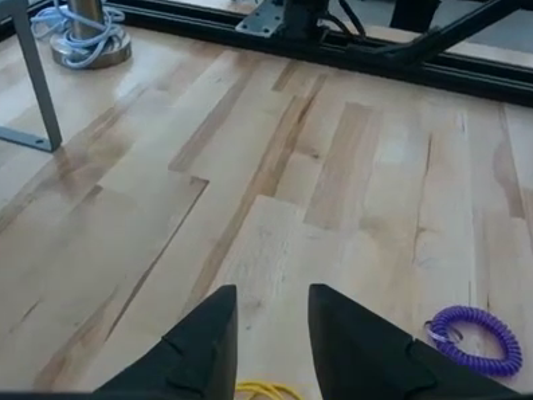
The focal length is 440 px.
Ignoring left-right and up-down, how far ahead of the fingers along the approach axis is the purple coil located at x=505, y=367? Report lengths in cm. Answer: 11.7
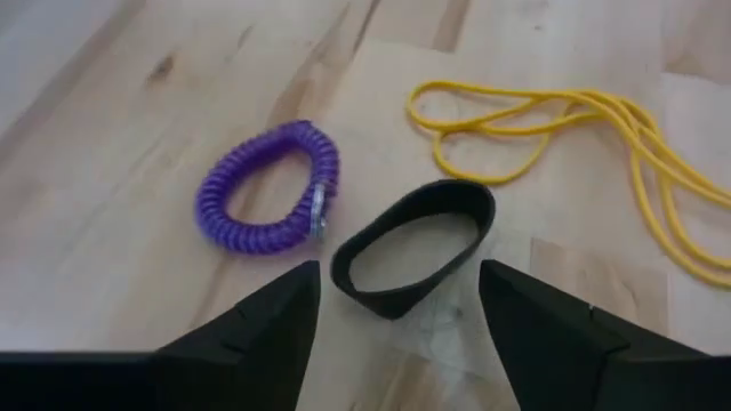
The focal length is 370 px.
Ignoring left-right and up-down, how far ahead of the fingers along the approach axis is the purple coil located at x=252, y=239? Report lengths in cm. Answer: 1.3
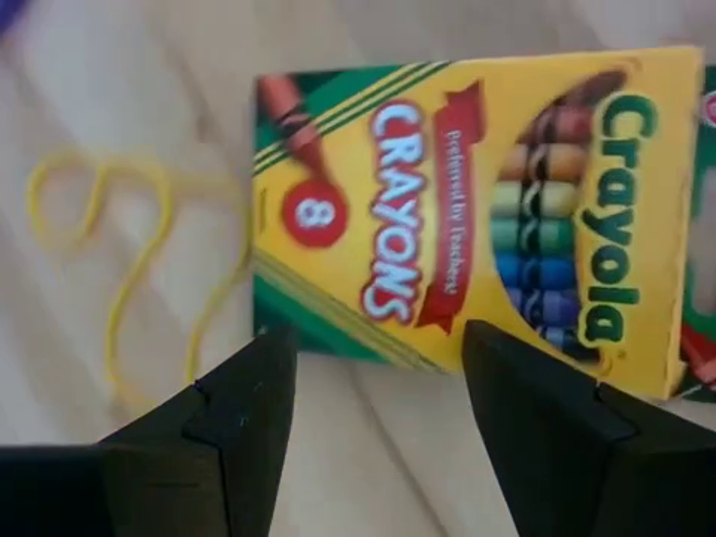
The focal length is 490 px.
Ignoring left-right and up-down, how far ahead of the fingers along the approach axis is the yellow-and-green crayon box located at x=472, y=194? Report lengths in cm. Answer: 1.6
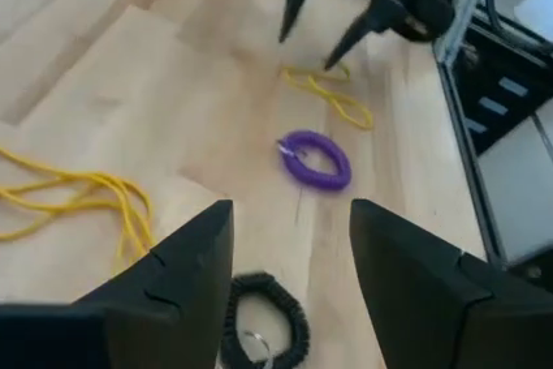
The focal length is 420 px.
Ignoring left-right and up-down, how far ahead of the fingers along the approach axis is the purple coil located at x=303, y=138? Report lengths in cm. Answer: 19.0
